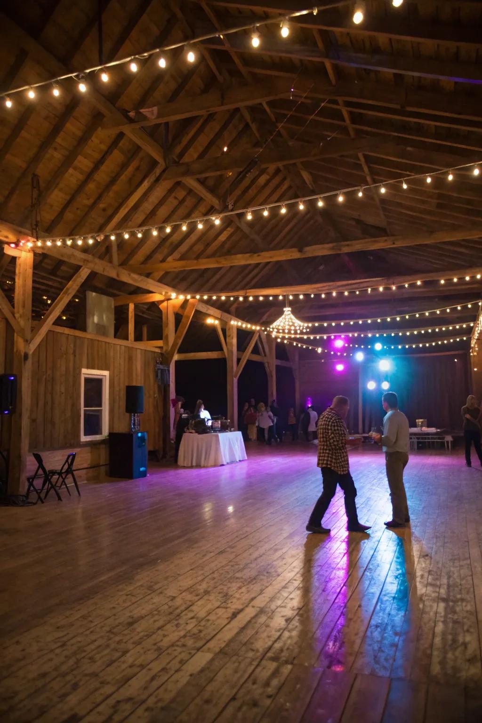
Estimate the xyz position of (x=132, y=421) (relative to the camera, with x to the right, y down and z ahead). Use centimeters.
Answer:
(-209, 115, 1001)

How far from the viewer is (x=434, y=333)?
55.5ft

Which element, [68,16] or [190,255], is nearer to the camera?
[68,16]

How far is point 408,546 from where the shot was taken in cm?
457

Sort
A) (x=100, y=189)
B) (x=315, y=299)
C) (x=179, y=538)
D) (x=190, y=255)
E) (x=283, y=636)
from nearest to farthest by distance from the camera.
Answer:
1. (x=283, y=636)
2. (x=179, y=538)
3. (x=100, y=189)
4. (x=190, y=255)
5. (x=315, y=299)

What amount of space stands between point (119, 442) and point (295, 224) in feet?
21.5

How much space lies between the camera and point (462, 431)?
16016 mm

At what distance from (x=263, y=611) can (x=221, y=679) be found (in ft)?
2.82

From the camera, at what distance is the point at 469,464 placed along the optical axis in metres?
10.1

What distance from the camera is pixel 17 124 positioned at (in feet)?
21.8

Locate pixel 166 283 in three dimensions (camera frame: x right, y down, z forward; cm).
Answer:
(-170, -180, 1183)

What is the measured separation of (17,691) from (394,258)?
43.2 ft

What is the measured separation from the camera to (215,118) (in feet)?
27.7

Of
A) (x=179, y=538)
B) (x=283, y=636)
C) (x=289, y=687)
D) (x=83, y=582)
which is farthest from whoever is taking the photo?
(x=179, y=538)

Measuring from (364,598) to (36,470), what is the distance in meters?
5.43

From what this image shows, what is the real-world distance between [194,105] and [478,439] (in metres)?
7.82

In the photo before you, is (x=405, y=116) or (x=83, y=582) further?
(x=405, y=116)

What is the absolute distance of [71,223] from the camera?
854cm

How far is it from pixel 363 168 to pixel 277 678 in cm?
784

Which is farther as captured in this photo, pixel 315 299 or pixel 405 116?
pixel 315 299

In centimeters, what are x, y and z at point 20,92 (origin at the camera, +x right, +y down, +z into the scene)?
(-255, -312, 598)

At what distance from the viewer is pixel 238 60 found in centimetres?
675

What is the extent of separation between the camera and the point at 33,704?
219 centimetres
